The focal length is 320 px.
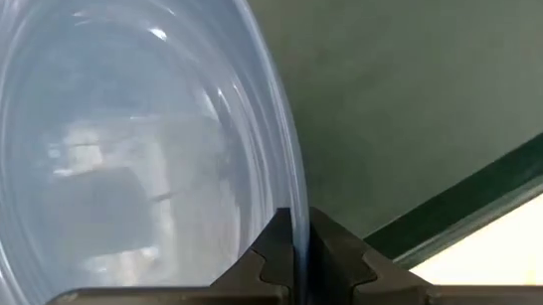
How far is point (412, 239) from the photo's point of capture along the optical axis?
17.8cm

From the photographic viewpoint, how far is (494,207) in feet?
0.59

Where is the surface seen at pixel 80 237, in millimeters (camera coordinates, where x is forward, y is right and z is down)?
(191, -116, 52)

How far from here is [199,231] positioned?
0.17m

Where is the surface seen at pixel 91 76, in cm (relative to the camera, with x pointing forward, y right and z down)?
(18.7, -10.5, -4.4)

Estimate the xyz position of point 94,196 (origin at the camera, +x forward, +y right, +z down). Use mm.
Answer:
(189, -105, 26)

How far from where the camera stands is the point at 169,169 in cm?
17.8

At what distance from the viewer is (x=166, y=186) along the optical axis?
17.9cm

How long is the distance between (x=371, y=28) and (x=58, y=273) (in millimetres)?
243

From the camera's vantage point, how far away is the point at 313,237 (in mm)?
85

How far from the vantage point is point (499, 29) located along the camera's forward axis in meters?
0.19

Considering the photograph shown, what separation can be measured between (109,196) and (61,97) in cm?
6.7

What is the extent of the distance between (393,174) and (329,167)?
0.125ft

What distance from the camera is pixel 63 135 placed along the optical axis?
0.635 ft

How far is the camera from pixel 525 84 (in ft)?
0.62

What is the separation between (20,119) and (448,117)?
26.3 cm

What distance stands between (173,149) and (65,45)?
0.09 m

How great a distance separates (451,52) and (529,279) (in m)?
0.14
